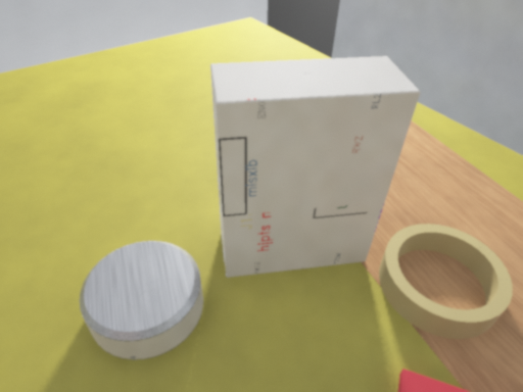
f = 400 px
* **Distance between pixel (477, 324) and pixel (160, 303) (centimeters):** 22 cm
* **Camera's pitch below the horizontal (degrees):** 42°
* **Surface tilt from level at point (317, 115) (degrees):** 90°
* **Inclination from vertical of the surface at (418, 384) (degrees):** 90°
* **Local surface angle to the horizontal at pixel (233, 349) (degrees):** 0°
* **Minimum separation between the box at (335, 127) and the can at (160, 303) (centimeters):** 2 cm
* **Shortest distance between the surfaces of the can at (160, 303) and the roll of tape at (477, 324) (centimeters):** 15 cm
